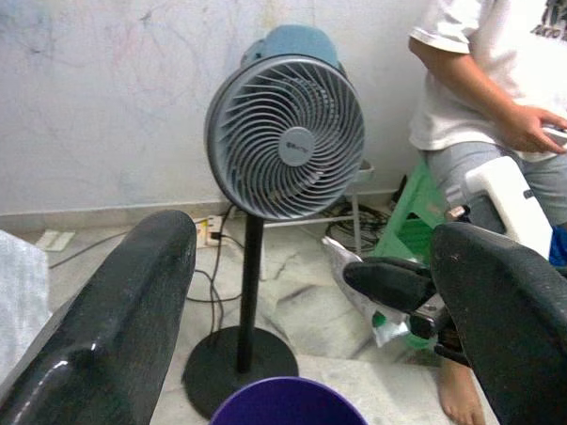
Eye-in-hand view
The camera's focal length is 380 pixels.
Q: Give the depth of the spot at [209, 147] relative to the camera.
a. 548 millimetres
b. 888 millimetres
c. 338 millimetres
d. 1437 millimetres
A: a.
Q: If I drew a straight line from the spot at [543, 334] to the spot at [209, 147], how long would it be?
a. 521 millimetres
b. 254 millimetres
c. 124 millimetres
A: a.
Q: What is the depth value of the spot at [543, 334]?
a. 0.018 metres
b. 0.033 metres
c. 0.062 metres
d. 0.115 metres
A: c.
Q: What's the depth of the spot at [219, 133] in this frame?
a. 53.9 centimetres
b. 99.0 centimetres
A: a.
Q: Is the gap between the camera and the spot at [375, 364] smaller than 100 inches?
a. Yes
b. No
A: a.
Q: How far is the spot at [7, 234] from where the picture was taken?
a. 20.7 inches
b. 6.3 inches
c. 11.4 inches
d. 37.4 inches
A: c.
